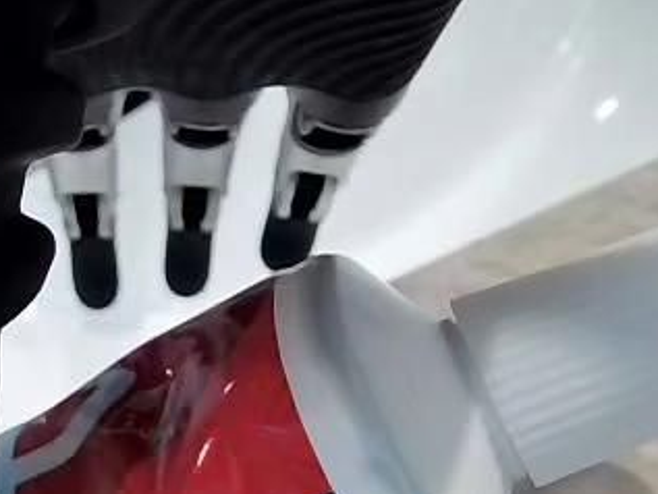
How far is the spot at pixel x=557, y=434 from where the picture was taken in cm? 9.0
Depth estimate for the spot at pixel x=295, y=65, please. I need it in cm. 7.9
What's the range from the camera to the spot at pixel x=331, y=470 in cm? 7.7
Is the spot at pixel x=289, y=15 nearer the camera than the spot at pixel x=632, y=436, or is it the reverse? spot at pixel x=289, y=15
